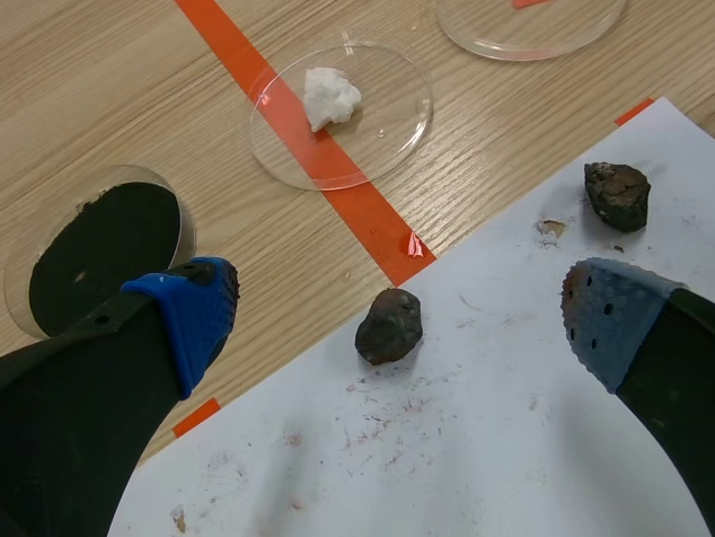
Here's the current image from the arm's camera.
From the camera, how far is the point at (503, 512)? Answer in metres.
About 0.136 meters.
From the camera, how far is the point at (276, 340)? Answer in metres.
About 0.176 meters.
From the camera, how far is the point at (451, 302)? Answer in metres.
About 0.167 meters.
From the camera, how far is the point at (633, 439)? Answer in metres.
About 0.137 meters.
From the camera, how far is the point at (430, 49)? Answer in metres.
About 0.223 meters.
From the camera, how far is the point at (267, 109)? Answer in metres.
About 0.227 meters.
